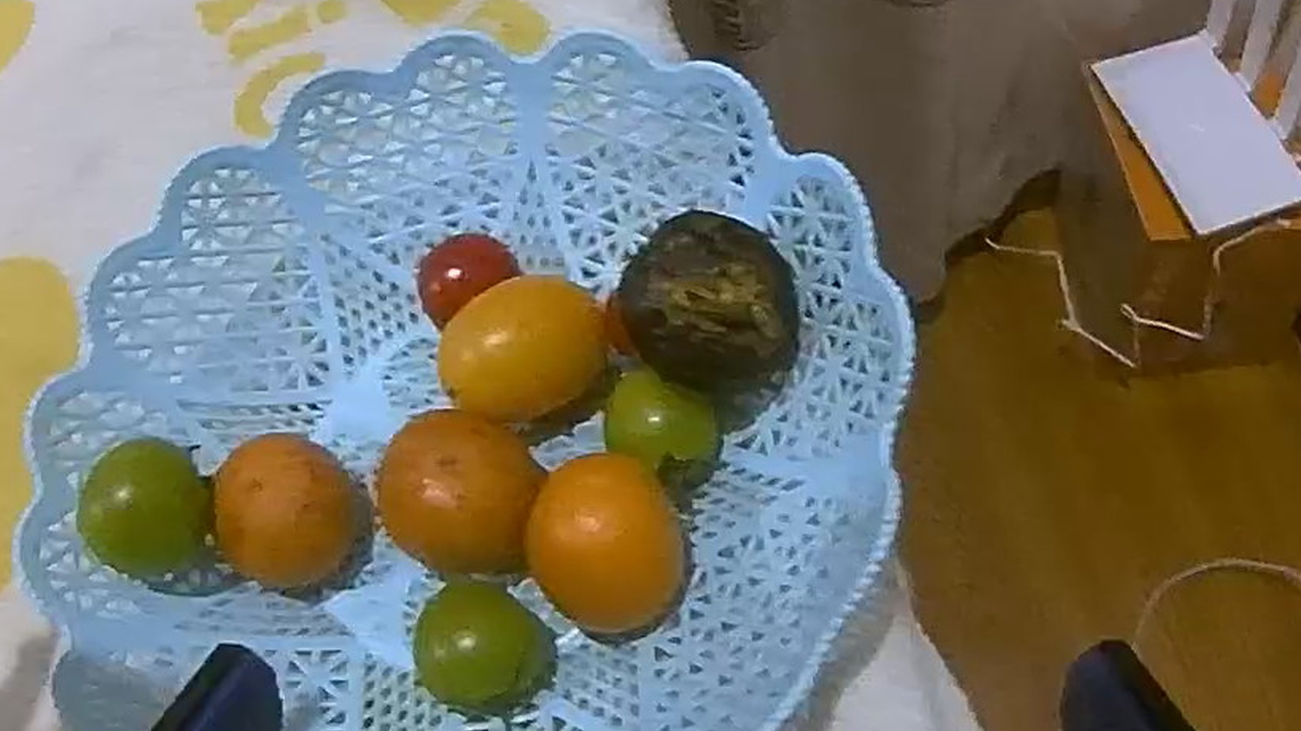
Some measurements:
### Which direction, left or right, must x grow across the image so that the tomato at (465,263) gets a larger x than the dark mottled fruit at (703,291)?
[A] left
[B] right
[A] left

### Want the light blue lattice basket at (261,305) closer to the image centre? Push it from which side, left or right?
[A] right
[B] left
[B] left

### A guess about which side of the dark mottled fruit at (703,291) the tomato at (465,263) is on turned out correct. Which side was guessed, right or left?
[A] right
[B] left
[B] left

